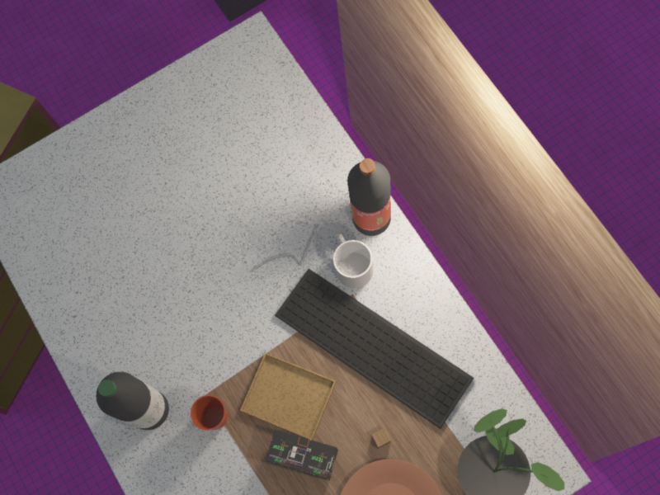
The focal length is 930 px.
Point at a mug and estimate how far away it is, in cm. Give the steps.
Location: (353, 262)
Opposite edges: (353, 240), (353, 287)
Apparent size = 287 − 240 = 47 px
Actual size ≈ 10.3 cm
Distance from the camera = focal length × actual size / apparent size = 930 × 10.3 / 47 = 203.8 cm
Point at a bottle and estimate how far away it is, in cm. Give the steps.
Location: (370, 197)
Opposite edges: (349, 198), (390, 196)
Apparent size = √((390 − 349)² + (198 − 196)²) = 41 px
Actual size ≈ 8.5 cm
Distance from the camera = focal length × actual size / apparent size = 930 × 8.5 / 41 = 192.8 cm
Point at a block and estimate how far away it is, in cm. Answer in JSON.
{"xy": [381, 438], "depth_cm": 193.0}
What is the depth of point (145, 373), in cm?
203.9
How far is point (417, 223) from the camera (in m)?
3.078
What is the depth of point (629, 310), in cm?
180.5
